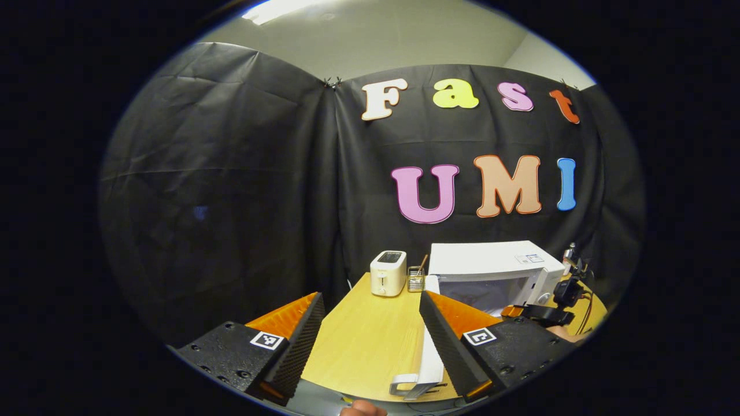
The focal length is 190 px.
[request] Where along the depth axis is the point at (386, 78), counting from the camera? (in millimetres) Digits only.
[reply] 788
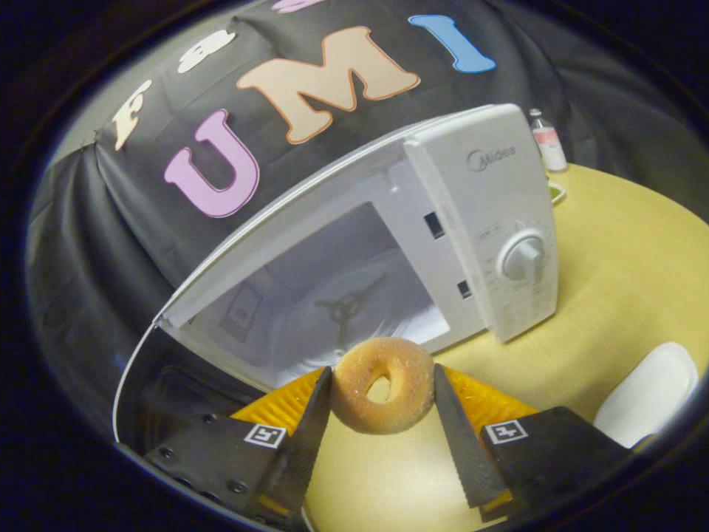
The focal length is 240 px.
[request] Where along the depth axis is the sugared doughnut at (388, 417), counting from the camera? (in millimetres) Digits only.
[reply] 100
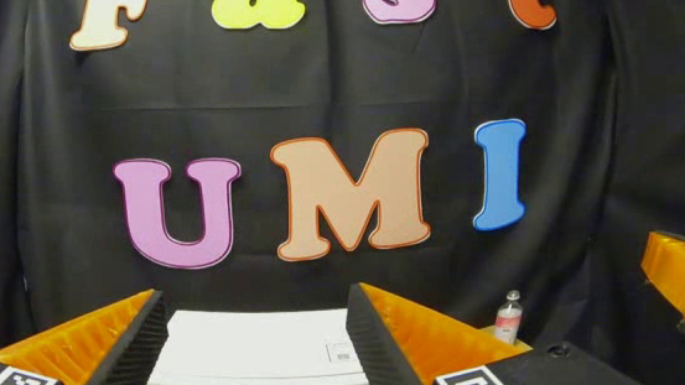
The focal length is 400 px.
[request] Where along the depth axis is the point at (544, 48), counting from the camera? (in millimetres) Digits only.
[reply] 838
